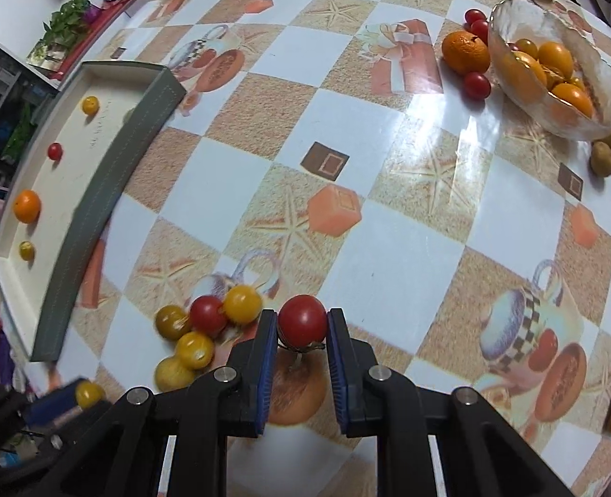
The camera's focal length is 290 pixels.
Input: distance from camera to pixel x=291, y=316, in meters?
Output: Around 0.106 m.
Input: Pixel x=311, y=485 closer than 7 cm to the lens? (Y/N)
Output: N
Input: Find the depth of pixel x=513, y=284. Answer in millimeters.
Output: Estimated at 134 mm.
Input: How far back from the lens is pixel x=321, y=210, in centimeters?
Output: It's about 16.5 cm away.
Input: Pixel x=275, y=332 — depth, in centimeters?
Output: 10.2 cm from the camera.
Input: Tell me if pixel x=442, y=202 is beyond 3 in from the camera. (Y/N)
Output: Y
